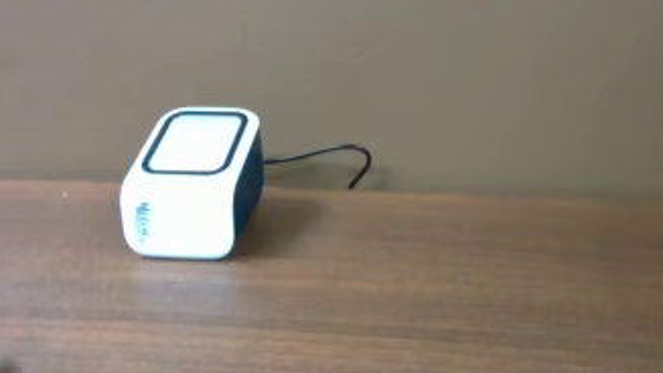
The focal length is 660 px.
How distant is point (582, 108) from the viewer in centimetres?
57.3

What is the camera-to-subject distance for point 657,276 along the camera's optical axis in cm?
46.0

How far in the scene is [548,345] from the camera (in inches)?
15.65

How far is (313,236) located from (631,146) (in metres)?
0.301

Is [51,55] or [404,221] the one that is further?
[51,55]

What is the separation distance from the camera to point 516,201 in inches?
23.44

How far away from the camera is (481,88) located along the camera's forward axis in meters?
0.587

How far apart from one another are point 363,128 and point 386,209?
0.278 feet

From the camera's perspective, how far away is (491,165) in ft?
2.013

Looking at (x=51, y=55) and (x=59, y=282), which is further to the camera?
(x=51, y=55)

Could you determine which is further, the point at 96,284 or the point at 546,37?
the point at 546,37

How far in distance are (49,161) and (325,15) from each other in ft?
1.082

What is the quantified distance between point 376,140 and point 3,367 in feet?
1.148

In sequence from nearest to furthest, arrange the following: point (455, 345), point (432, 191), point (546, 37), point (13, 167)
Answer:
1. point (455, 345)
2. point (546, 37)
3. point (432, 191)
4. point (13, 167)

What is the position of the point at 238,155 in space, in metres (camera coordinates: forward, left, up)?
(0.542, 0.071, 0.024)

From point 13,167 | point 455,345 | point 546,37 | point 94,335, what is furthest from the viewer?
point 13,167

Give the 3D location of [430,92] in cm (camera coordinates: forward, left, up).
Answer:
(60.0, -9.3, 8.6)

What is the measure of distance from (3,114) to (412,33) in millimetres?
418

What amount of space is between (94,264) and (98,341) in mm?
109

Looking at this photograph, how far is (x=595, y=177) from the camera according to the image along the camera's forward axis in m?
0.594

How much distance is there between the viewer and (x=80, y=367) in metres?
0.423

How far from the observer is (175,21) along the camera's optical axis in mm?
631

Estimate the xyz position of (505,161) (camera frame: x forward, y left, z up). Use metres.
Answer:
(0.609, -0.166, 0.024)
